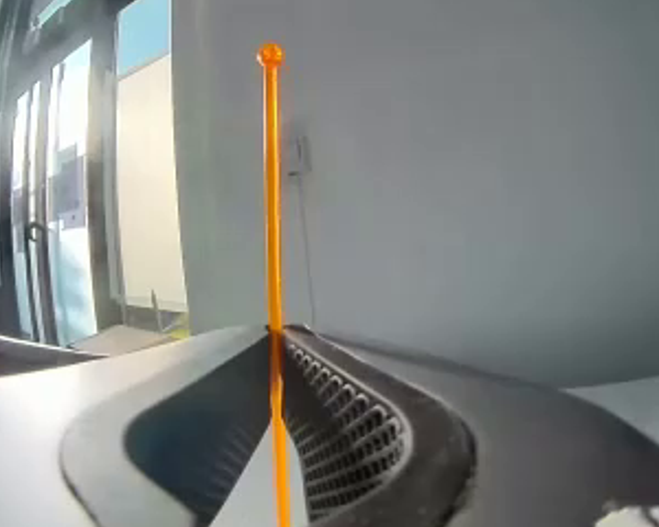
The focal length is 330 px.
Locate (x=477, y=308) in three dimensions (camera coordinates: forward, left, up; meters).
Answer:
(0.653, -0.288, -0.096)

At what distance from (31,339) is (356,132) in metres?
2.74

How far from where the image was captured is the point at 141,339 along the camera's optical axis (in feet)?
2.85

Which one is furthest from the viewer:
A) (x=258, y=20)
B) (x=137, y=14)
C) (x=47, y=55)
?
(x=47, y=55)

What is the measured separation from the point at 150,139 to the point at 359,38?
1147 millimetres

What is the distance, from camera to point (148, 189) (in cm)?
137.2

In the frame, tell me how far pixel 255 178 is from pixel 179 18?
24.37 inches

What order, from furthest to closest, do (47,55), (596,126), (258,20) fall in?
1. (47,55)
2. (258,20)
3. (596,126)

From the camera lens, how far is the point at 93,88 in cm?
135.9

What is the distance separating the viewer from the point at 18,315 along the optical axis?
6.836 ft

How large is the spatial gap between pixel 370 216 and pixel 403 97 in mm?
262

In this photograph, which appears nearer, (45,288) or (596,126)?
(596,126)

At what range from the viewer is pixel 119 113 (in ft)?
4.62

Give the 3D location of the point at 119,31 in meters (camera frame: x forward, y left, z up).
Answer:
(1.361, 1.209, 1.275)

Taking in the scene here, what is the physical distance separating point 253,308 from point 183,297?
656mm

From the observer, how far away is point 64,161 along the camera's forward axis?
5.210 ft

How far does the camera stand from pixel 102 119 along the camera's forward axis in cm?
141.5

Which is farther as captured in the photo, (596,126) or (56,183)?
(56,183)

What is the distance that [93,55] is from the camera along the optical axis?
4.332 feet

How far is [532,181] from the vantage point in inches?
22.65

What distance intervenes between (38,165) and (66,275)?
32.40 inches

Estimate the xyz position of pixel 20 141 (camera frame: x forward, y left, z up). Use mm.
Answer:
(1811, 2381, 791)

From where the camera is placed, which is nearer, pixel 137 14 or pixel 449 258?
pixel 449 258
